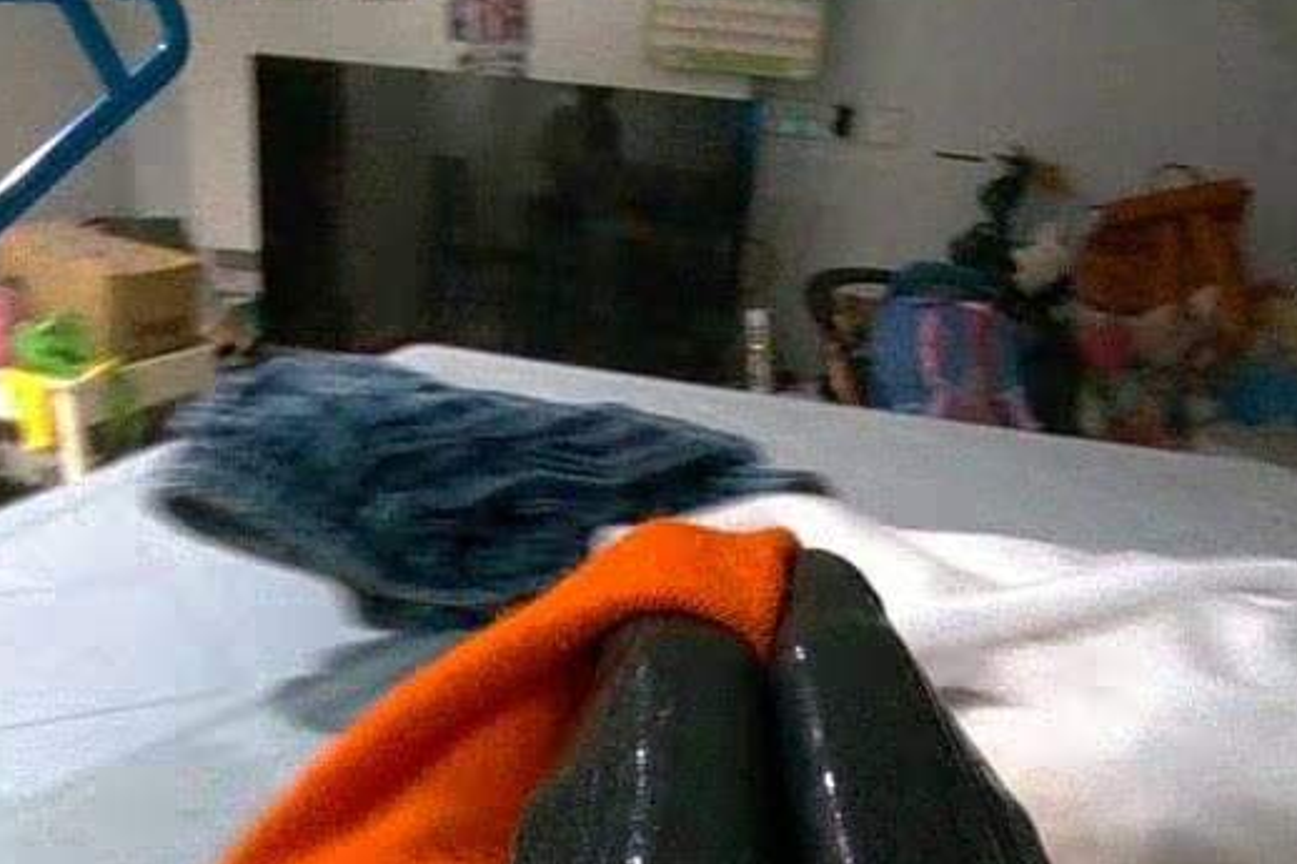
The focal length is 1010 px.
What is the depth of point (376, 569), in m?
0.383
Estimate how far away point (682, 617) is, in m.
0.083
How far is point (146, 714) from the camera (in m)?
0.338
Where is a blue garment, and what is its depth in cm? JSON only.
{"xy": [446, 502], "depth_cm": 39.6}
